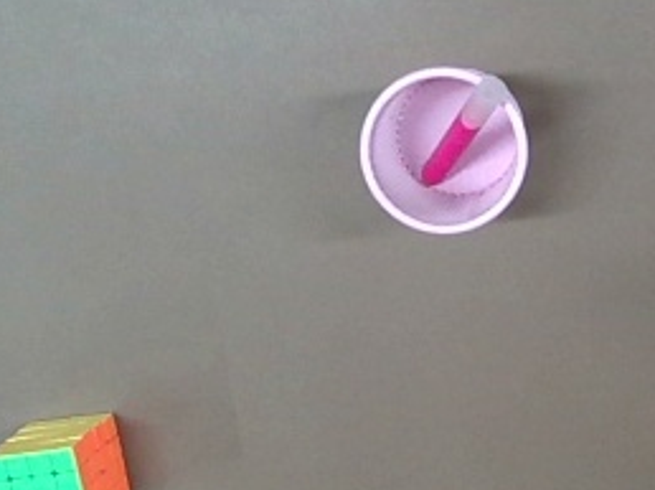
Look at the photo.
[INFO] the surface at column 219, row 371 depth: 27 in
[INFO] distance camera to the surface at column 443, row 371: 26 in
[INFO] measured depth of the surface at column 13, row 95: 27 in
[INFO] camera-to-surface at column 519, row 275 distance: 25 in
